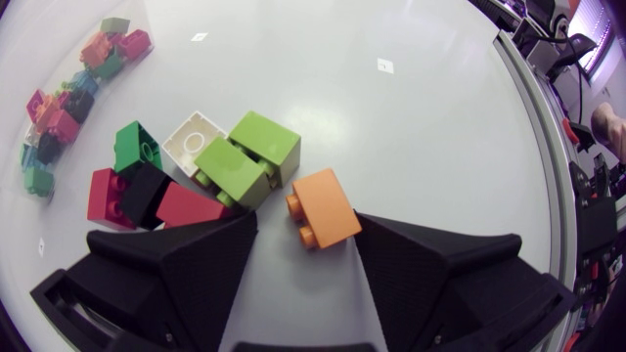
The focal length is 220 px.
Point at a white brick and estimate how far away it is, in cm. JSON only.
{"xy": [191, 132], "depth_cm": 11.6}
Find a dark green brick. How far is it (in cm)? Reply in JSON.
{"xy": [137, 147], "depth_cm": 10.0}
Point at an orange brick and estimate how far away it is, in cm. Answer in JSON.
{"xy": [326, 204], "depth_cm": 9.4}
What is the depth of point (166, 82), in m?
0.165
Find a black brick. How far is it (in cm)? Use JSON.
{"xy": [147, 186], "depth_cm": 9.0}
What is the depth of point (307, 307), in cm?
9.7
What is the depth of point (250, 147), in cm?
10.3
